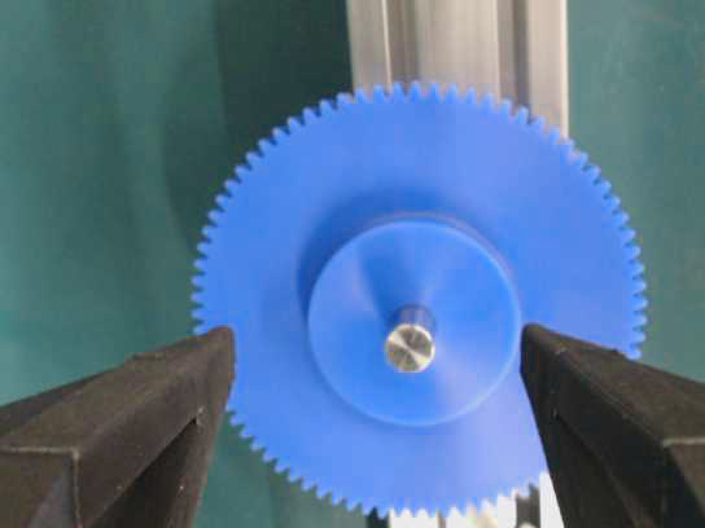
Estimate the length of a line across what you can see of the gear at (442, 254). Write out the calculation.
Actual size ≈ 11.9 cm
Endpoints: (276, 466), (543, 127)
Size in pixels = √((543 - 276)² + (466 - 127)²) = 432 px
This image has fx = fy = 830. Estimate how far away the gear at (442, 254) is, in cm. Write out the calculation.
Distance from the camera = focal length · actual size / size in pixels = 830 · 11.9 / 432 = 22.9 cm
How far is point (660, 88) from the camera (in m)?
0.26
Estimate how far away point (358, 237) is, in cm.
20.7
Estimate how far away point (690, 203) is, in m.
0.27
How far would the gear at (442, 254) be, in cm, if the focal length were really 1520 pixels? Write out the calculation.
Distance from the camera = focal length · actual size / size in pixels = 1520 · 11.9 / 432 = 41.9 cm
